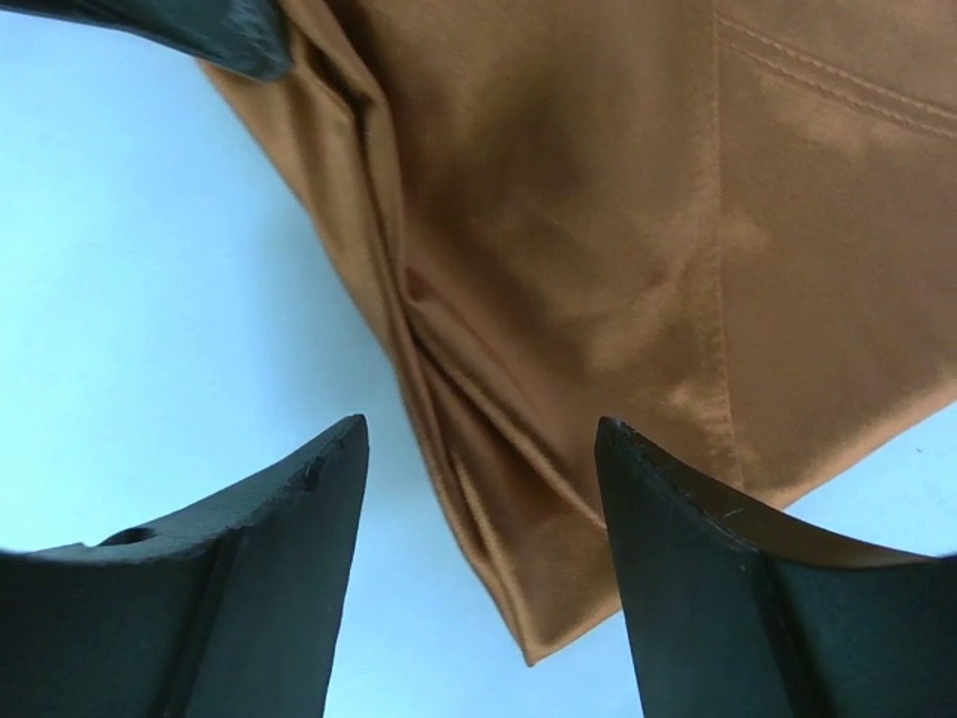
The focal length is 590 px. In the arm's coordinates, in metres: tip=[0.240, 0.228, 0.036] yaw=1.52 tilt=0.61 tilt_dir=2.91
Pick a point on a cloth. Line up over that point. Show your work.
Cloth: pixel (663, 216)
Spot straight below the gripper: (475, 409)
Error right in the image ≈ 0.052 m
Error up in the image ≈ 0.051 m
Image right, in the arm's axes = (cos(yaw), sin(yaw)) = (cos(1.52), sin(1.52)) = (0.051, 0.999)
Image up, in the arm's axes = (-sin(yaw), cos(yaw)) = (-0.999, 0.051)
Move = error right × image right + error up × image up = 0.052 × (0.051, 0.999) + 0.051 × (-0.999, 0.051) = (-0.048, 0.055) m
Target = tip + move = (0.240, 0.228) + (-0.048, 0.055) = (0.192, 0.283) m
Length of the move = √((-0.048)² + 0.055²) = 0.073 m
Lined up before moving (within 0.02 m)? 0.073 ≥ 0.02, so no
